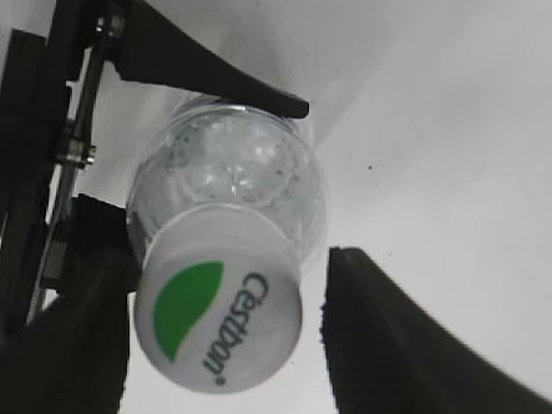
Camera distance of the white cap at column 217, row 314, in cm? 11.1 cm
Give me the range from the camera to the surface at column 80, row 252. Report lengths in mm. 199 mm
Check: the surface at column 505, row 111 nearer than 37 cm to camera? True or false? true
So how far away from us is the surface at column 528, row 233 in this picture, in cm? 29.6 cm
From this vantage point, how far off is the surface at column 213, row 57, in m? 0.190 m
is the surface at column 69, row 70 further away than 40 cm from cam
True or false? false
